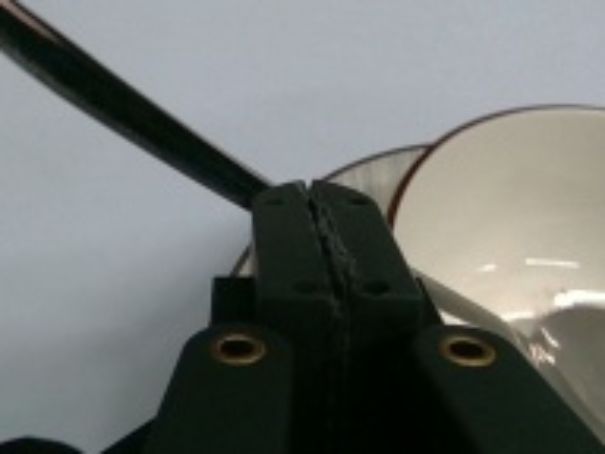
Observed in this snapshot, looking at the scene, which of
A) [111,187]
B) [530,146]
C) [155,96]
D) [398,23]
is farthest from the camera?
[398,23]

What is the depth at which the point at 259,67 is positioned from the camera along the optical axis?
270mm

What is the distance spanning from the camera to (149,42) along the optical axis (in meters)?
0.27

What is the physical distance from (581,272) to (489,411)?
0.13m

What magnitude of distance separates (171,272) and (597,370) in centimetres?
11.8

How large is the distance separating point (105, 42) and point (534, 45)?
18.7 centimetres

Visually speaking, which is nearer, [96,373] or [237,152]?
[96,373]

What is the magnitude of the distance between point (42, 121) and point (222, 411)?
0.20 meters

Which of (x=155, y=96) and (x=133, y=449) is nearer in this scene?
(x=133, y=449)

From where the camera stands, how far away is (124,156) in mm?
229

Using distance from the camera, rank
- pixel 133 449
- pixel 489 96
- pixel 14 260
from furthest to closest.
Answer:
pixel 489 96, pixel 14 260, pixel 133 449

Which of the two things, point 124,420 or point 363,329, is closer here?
point 363,329

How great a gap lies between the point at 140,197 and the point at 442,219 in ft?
0.35

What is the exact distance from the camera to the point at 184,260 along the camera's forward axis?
0.683ft

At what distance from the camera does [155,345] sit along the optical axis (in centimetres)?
19.0

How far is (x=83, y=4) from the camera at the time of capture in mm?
276

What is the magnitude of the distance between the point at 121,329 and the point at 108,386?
0.02 meters

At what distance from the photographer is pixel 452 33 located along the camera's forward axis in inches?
12.01

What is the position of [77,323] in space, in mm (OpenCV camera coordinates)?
(-64, 27, 189)

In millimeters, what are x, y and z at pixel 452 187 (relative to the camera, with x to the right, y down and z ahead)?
(33, -9, 154)

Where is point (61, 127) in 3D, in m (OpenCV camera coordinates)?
(-0.085, -0.035, 0.232)

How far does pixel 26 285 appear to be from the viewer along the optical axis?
7.62 inches

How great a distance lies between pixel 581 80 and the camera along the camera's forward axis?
299 millimetres
